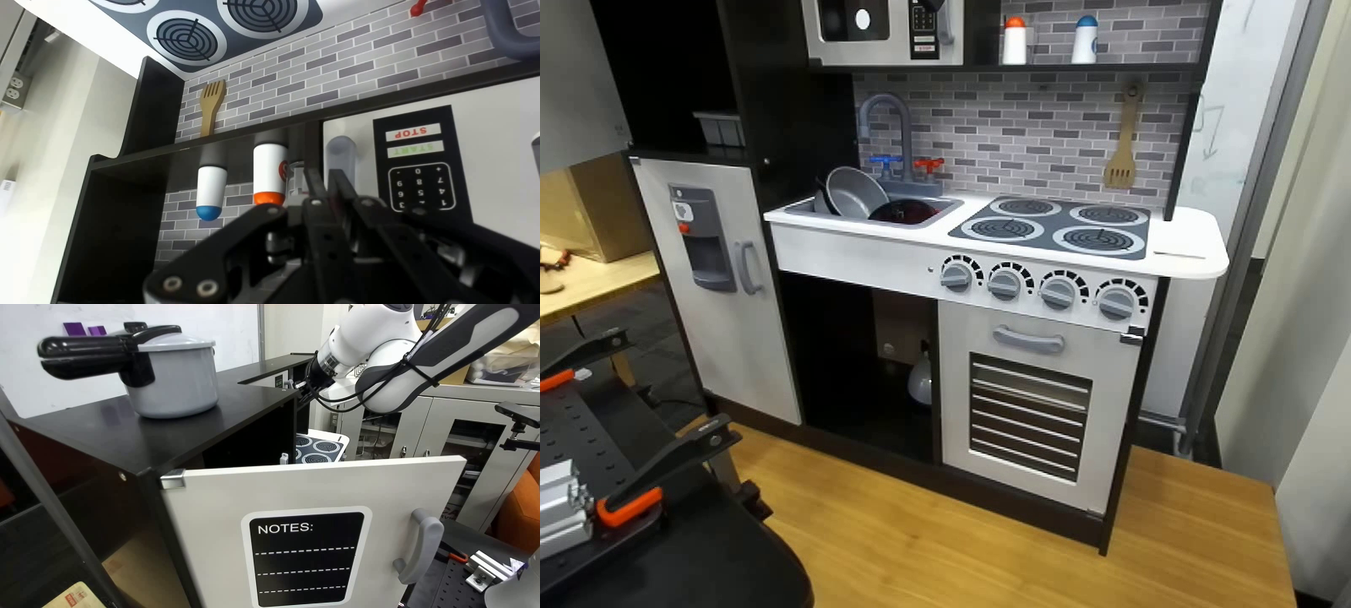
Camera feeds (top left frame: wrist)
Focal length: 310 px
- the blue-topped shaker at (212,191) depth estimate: 0.347 meters
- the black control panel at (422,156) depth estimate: 0.194 meters
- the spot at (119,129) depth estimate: 0.772 meters
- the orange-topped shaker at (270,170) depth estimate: 0.281 meters
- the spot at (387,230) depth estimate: 0.102 meters
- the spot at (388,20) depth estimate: 0.378 meters
